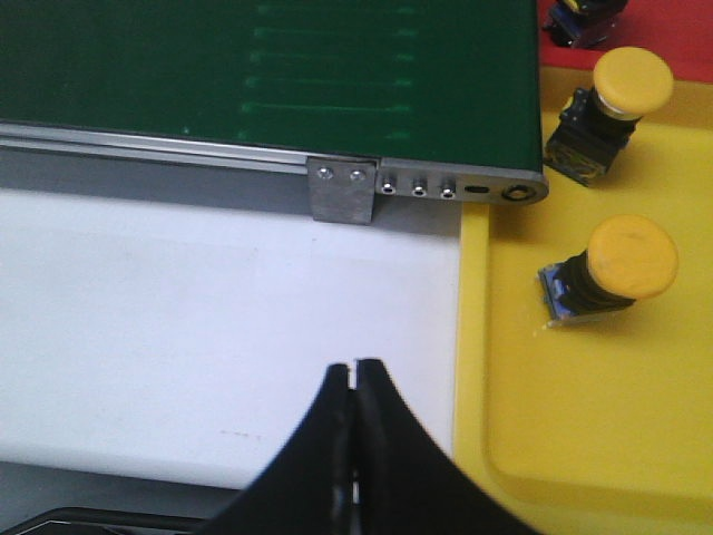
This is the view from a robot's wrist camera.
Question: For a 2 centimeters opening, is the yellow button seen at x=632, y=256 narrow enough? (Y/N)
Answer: N

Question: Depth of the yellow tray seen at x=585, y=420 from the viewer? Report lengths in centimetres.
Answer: 28.4 centimeters

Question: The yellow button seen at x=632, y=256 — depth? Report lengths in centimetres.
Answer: 23.7 centimeters

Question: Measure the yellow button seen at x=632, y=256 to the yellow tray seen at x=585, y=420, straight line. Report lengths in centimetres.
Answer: 9.7 centimeters

